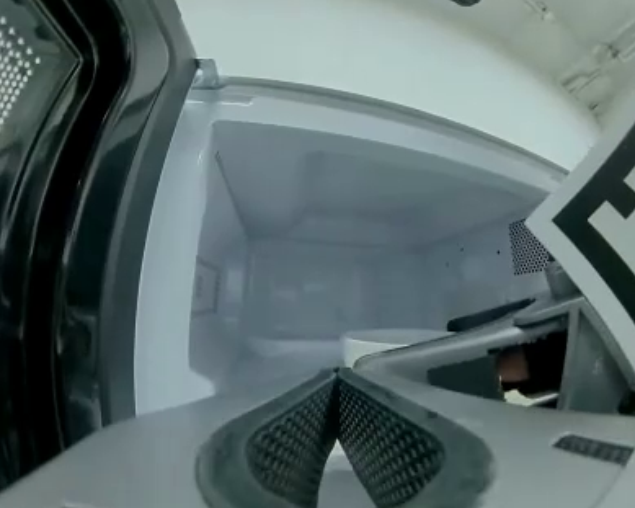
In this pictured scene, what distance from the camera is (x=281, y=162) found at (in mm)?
157

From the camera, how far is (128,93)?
0.07 m

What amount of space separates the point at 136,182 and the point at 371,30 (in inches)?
53.73

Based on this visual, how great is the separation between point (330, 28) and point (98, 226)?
128.0 cm

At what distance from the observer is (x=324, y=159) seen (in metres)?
0.15

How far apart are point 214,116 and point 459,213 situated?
23.2 centimetres

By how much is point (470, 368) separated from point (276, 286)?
0.30 metres

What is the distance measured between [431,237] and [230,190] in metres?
0.27

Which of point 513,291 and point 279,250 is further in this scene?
point 279,250

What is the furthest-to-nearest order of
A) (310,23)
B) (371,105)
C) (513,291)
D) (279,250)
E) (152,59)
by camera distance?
(310,23) → (279,250) → (513,291) → (371,105) → (152,59)

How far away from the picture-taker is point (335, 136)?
0.13 metres

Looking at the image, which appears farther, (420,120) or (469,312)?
(469,312)

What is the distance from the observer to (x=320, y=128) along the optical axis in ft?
0.42

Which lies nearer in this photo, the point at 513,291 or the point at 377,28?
the point at 513,291

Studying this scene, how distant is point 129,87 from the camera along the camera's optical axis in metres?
0.07

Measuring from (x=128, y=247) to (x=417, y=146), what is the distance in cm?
15.6

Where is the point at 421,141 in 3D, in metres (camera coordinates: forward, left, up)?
(0.138, -0.065, 0.071)

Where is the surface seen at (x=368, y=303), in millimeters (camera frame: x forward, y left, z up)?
(384, -81, -79)

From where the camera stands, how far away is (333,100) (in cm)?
13.1

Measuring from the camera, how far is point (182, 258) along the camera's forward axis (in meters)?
0.11

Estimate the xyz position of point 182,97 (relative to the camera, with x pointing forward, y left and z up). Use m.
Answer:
(0.097, 0.065, 0.074)

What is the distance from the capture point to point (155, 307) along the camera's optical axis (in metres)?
0.10

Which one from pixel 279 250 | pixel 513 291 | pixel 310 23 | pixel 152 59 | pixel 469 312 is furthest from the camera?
pixel 310 23
